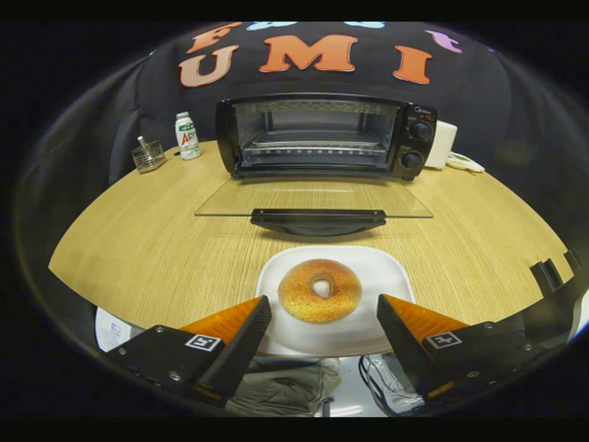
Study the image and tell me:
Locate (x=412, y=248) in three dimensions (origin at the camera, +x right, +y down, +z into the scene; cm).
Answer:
(15.9, 3.0, 20.8)

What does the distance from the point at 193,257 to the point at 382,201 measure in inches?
11.79

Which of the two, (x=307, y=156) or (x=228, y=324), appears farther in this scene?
(x=307, y=156)

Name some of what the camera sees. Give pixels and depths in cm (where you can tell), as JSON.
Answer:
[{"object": "white plate", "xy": [380, 271], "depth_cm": 18.2}, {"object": "wire holder", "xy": [148, 156]}, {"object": "black toaster oven", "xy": [325, 137]}, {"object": "small white bottle", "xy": [187, 136], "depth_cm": 45.2}, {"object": "golden sugared doughnut", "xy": [320, 290]}, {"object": "white box", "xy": [442, 144]}]

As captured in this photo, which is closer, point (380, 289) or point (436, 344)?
point (436, 344)

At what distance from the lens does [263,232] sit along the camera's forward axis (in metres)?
0.24

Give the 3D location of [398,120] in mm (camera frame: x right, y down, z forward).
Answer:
(167, -178, 223)

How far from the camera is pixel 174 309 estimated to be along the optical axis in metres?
0.15

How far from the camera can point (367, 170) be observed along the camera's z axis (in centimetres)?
31.2

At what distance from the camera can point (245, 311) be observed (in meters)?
0.12

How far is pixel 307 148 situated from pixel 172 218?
0.904 ft

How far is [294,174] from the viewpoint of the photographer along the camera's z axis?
13.50 inches

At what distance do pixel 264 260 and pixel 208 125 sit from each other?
0.97 meters

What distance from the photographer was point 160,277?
0.18 m

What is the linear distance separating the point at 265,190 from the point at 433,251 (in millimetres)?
288

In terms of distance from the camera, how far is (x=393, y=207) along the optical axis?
27.5cm

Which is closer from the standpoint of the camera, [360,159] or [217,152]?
[360,159]

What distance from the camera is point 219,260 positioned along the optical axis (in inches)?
7.93
